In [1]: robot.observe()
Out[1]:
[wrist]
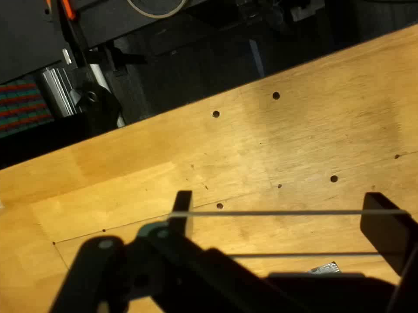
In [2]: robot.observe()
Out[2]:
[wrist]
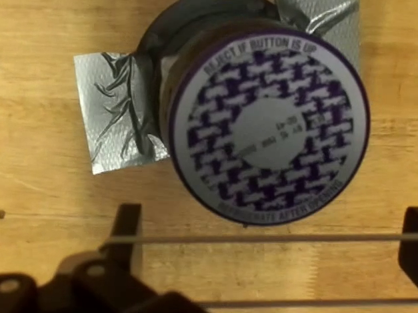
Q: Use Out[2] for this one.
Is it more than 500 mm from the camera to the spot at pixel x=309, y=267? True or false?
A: False
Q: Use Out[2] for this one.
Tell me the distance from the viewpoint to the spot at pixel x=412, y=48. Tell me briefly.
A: 296 mm.
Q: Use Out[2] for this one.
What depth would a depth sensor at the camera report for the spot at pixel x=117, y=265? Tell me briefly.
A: The camera is 119 mm from the spot at pixel x=117, y=265.
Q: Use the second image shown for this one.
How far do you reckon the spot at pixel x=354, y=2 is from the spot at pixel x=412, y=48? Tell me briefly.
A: Roughly 46 mm.
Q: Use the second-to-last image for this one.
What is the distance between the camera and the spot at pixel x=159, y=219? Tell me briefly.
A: 469 mm from the camera.
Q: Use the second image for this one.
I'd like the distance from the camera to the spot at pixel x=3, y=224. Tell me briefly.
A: 302 mm, roughly.
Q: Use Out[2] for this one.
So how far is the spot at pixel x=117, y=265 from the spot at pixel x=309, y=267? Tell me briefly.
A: It's about 234 mm.
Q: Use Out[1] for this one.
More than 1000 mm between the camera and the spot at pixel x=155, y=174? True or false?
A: False
